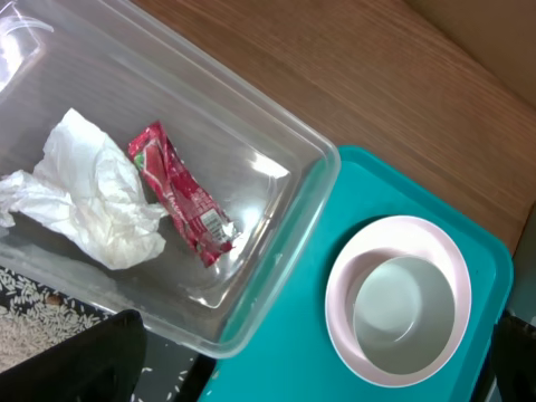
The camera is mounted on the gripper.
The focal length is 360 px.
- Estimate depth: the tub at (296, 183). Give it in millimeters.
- Around 382 millimetres
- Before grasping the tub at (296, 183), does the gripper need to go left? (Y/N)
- Y
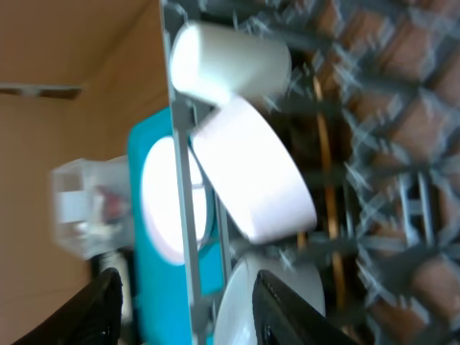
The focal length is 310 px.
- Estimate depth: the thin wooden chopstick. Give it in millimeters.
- Around 250 millimetres
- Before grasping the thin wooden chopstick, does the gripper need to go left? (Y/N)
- N
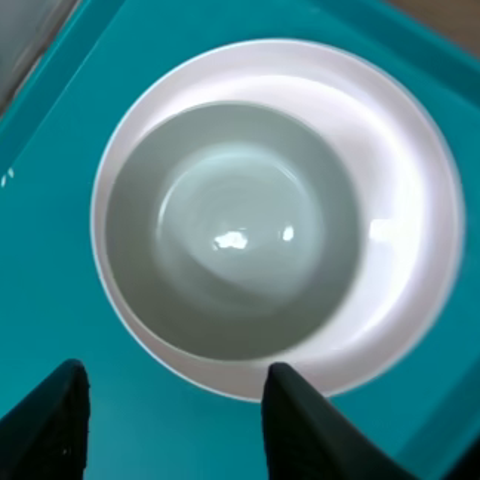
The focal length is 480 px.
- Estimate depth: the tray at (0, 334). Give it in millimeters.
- Around 297 millimetres
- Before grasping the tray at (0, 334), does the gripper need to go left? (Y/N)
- Y
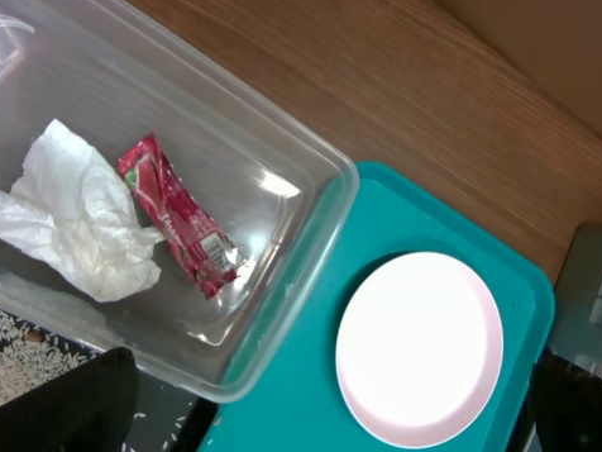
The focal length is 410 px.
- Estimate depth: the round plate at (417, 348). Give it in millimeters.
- Around 415 millimetres
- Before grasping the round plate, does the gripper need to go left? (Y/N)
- N
